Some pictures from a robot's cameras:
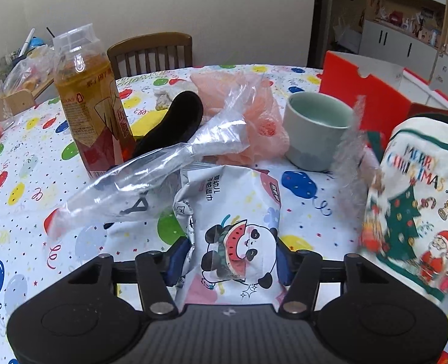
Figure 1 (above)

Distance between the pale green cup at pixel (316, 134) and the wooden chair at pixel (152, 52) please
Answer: Roughly 110.6cm.
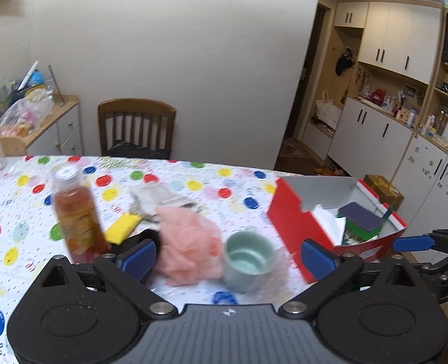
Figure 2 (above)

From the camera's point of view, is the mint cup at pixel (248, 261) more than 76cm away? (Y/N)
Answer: N.
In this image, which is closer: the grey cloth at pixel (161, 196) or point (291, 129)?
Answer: The grey cloth at pixel (161, 196).
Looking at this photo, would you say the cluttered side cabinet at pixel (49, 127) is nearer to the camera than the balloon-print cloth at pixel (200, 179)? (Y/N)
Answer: N.
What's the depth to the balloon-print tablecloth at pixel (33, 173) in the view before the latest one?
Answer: Roughly 27.6cm.
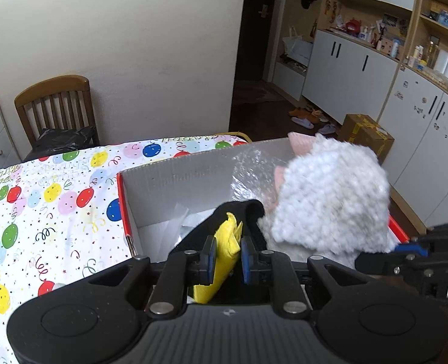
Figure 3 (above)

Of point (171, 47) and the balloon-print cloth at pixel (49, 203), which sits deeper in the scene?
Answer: Point (171, 47).
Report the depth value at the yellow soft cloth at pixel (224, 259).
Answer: Roughly 13.9cm.
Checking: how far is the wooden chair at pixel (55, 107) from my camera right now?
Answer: Roughly 83.6cm.
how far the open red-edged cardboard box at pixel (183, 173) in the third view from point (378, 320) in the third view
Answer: Roughly 25.2cm.
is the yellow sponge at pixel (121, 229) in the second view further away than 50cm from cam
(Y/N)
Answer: N.
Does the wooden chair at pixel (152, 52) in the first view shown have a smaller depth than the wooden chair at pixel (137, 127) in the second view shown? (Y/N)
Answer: Y.
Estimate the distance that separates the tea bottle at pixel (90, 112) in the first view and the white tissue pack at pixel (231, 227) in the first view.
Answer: Roughly 17.2cm.
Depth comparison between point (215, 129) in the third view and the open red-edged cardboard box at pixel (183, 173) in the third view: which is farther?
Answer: Point (215, 129) in the third view.
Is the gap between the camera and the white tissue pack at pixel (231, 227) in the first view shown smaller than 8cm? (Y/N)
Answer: N.
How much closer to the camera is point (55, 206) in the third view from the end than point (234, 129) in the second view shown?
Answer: 113.0cm.
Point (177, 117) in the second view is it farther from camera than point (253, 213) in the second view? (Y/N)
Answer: Y.
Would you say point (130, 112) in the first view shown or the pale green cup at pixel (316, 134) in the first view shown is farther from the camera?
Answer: Point (130, 112) in the first view shown.
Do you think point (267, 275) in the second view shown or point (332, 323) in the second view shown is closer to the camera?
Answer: Point (332, 323) in the second view shown.
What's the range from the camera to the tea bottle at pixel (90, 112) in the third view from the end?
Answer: Roughly 18.9cm.
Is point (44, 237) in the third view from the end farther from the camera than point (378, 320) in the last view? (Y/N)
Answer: Y.
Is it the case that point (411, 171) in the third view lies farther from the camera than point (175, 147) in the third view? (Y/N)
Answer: Y.
